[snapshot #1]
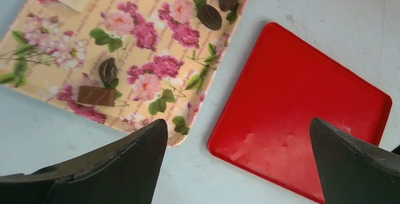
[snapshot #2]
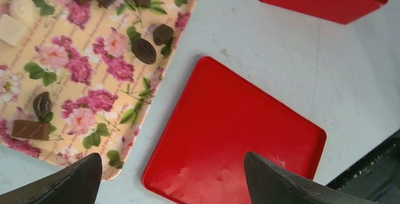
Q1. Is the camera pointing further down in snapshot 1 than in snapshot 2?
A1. yes

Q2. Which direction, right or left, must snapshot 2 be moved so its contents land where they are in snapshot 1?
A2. right

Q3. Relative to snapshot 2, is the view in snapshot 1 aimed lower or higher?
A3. lower

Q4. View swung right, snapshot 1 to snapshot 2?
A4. yes

